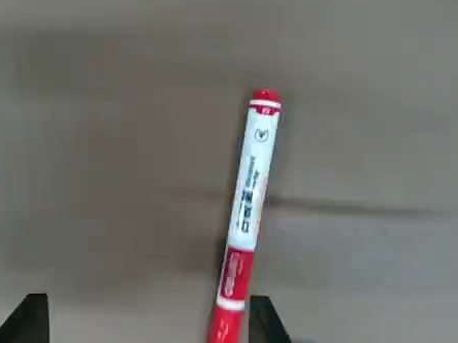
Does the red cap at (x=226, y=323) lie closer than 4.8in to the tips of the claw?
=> yep
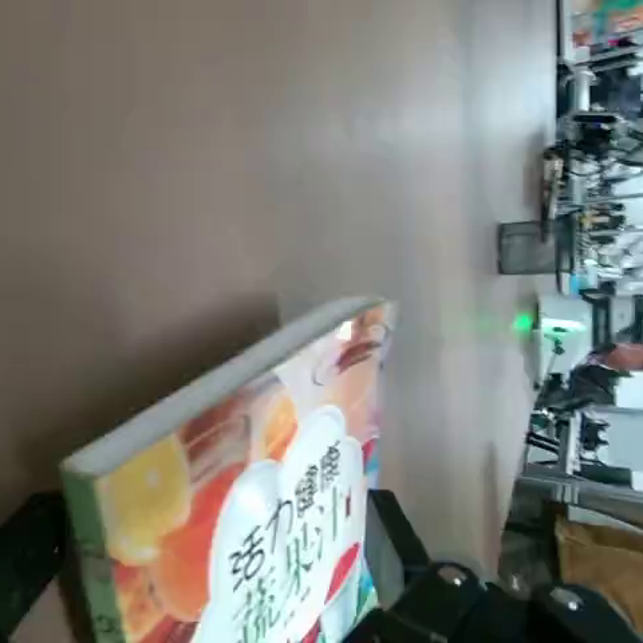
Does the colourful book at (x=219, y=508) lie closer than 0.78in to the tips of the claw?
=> yep
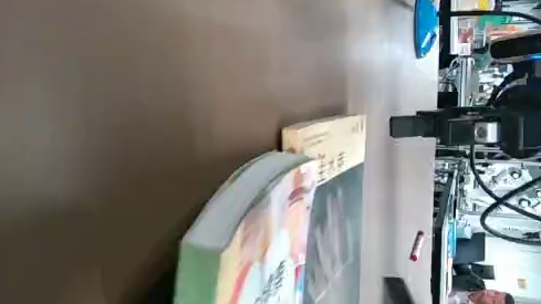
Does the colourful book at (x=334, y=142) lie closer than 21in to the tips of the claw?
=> yep
